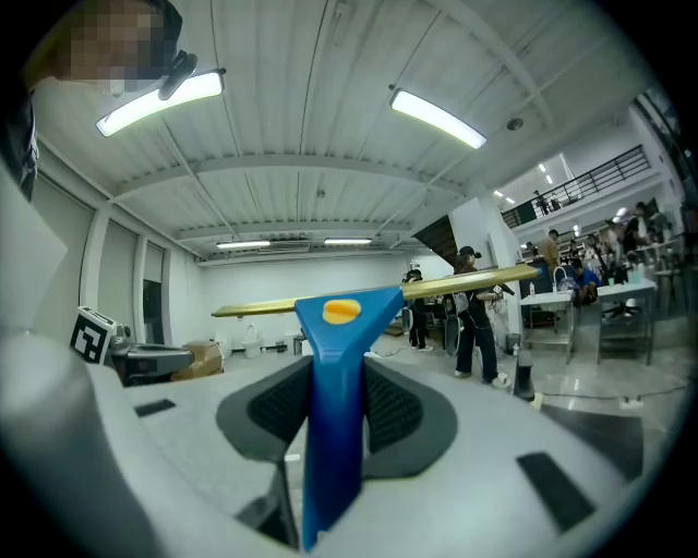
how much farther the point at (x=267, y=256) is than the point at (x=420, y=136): 2.51 m
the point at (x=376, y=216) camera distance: 3.43 m
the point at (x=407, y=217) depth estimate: 3.58 m
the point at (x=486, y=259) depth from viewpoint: 2.99 m
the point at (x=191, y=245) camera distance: 3.01 m
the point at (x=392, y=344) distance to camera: 3.50 m
